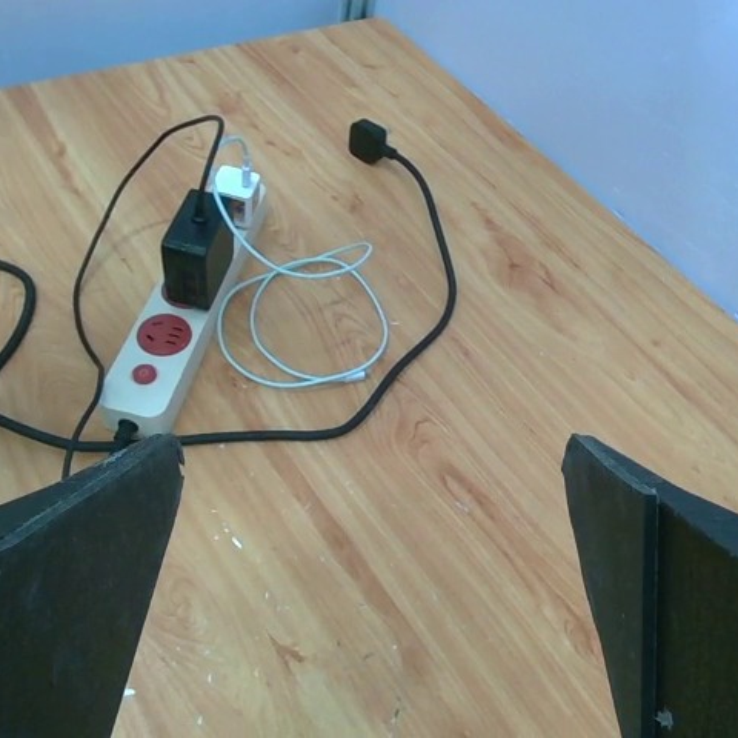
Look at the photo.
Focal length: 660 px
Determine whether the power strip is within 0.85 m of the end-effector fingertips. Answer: Yes.
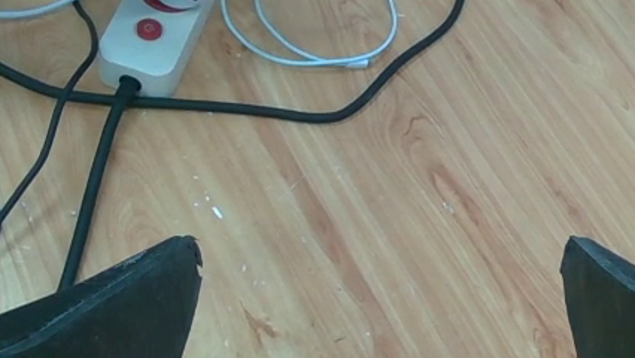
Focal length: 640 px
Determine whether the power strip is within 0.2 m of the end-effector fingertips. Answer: No.
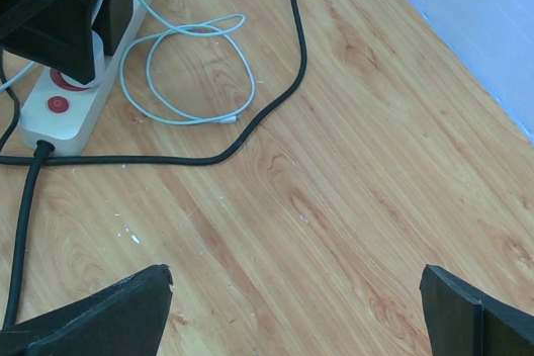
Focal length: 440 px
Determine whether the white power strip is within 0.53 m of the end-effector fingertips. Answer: Yes.
